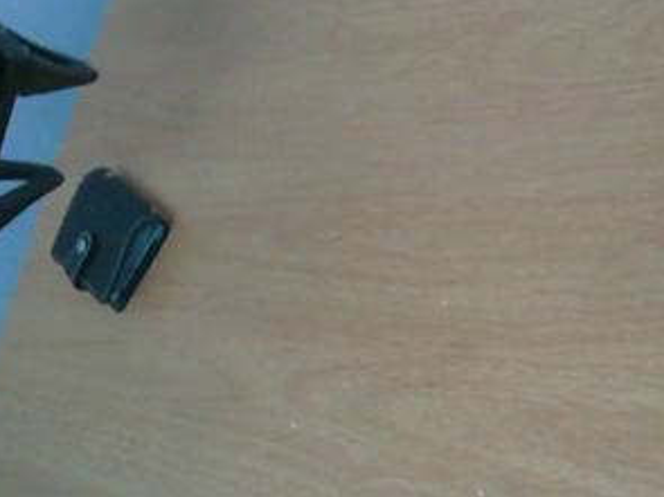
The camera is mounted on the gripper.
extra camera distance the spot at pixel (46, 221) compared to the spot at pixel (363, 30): 21 cm.
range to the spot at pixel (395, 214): 49 cm.
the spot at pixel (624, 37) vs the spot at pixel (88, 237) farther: The spot at pixel (88, 237).
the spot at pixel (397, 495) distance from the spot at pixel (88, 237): 35 cm.
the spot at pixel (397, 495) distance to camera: 43 cm.
